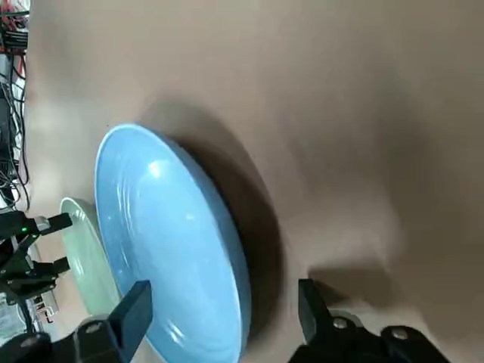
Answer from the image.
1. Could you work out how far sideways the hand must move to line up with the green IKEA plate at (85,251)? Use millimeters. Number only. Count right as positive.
-193
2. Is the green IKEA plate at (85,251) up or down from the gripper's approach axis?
down
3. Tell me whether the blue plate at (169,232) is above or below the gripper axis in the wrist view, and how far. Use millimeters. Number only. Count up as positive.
11
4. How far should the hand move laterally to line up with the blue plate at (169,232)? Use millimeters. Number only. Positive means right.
-46
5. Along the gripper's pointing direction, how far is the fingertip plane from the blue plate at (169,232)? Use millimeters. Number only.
60
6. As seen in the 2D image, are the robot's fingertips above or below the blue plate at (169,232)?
below
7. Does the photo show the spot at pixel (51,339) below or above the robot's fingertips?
below
